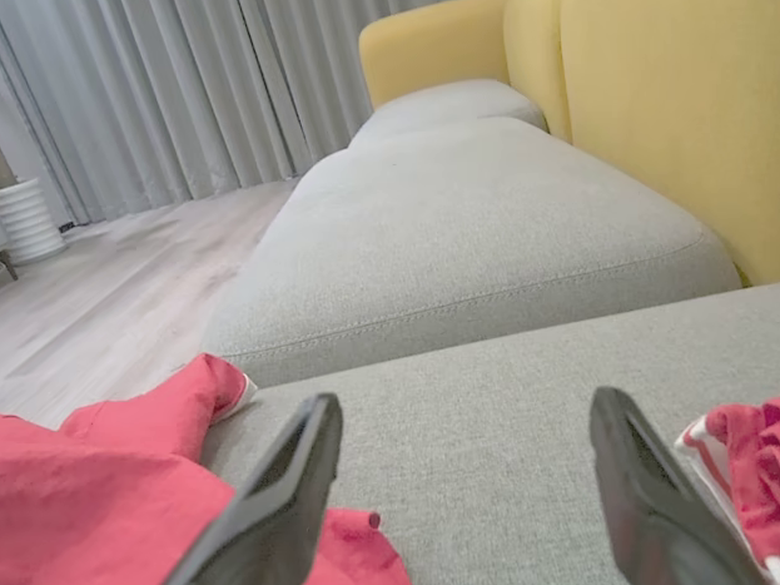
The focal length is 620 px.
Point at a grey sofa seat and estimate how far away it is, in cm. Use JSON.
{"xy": [460, 234], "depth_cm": 65.1}
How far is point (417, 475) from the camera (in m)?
0.271
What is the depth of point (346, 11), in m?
3.250
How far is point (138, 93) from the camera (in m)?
3.372
